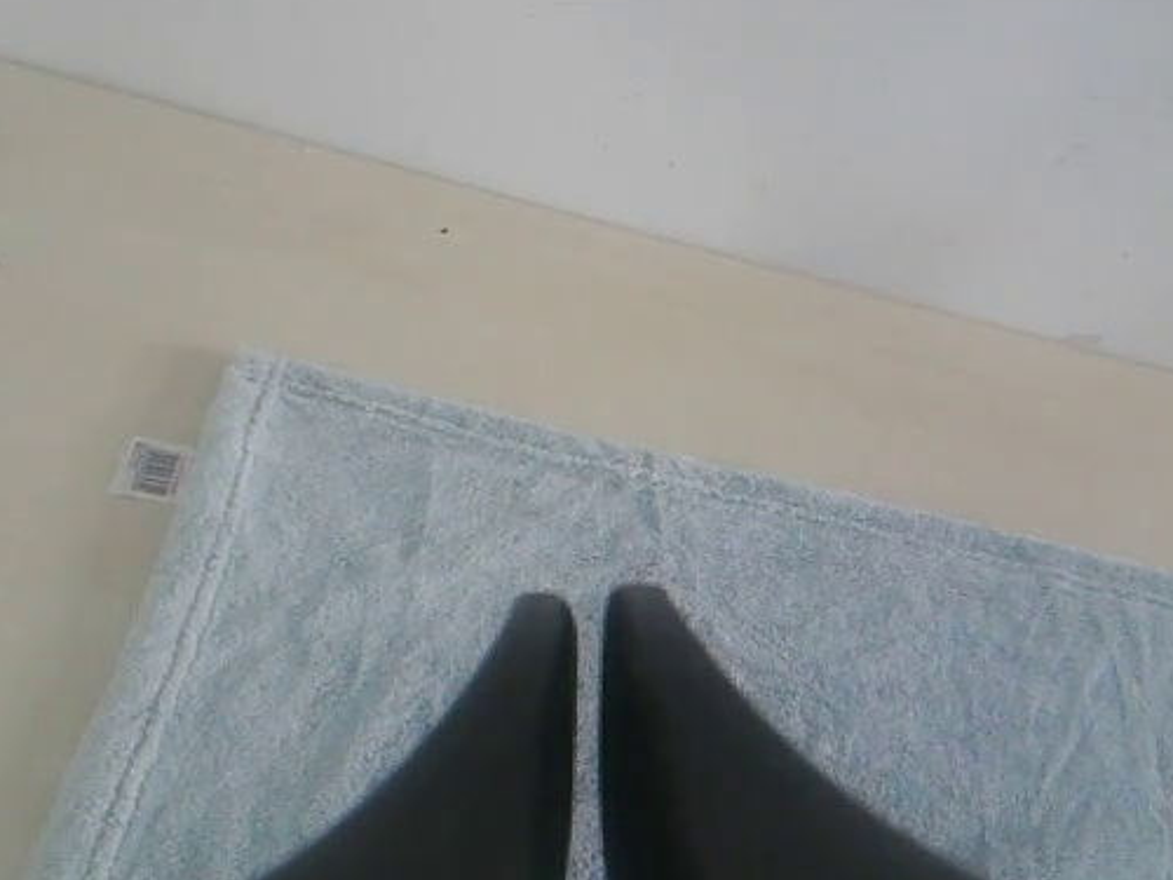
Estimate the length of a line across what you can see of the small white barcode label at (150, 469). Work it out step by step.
Physical size ≈ 2.3 cm
Opposite edges: (123, 464), (185, 477)
Size in pixels = √((185 - 123)² + (477 - 464)²) = 63 px
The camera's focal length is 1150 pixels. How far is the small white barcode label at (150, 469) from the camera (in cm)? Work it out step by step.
Depth = focal length × physical size / size in pixels = 1150 × 2.3 / 63 = 42.0 cm
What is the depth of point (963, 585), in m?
0.506
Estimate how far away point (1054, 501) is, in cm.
56.7
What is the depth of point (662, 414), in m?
0.539
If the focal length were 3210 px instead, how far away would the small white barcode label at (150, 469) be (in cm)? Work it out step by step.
Depth = focal length × physical size / size in pixels = 3210 × 2.3 / 63 = 117.2 cm
